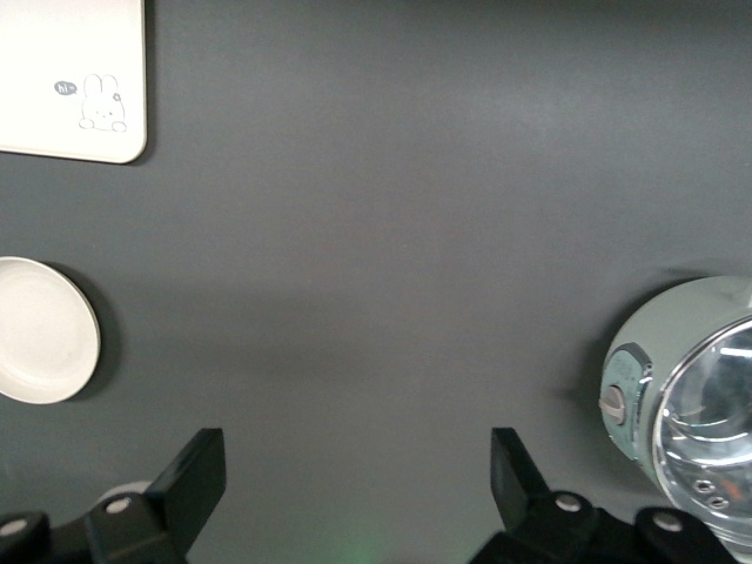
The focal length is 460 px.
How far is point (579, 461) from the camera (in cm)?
58.4
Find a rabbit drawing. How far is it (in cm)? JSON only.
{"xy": [102, 111], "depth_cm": 53.6}
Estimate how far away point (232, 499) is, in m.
0.645
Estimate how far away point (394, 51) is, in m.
0.495
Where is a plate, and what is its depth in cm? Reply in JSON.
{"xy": [48, 320], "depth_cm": 60.1}
